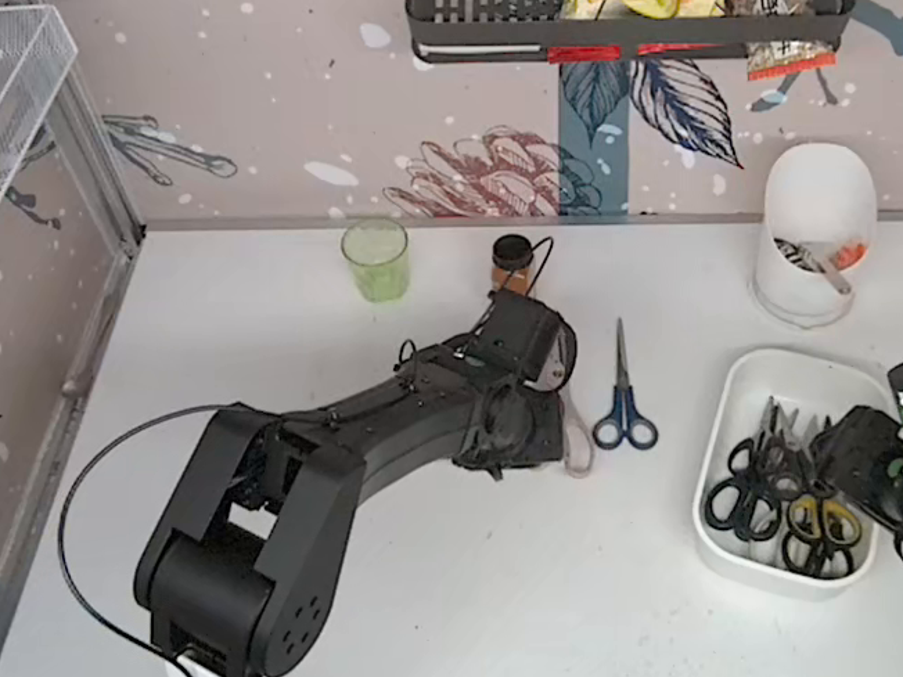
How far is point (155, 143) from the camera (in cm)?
119.6
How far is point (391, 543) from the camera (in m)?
0.97
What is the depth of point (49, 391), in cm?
113.2
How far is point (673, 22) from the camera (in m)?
0.90
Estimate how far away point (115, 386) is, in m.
1.10
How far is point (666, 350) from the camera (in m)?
1.10
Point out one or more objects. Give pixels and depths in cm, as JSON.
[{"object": "blue handled scissors", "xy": [625, 424], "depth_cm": 104.0}, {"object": "green plastic cup", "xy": [378, 252], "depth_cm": 113.4}, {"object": "white round container", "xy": [823, 194], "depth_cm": 107.4}, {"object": "small snack packet", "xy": [762, 58], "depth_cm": 90.9}]
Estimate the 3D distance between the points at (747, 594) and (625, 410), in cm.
22.9
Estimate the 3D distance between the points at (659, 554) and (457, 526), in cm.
19.5
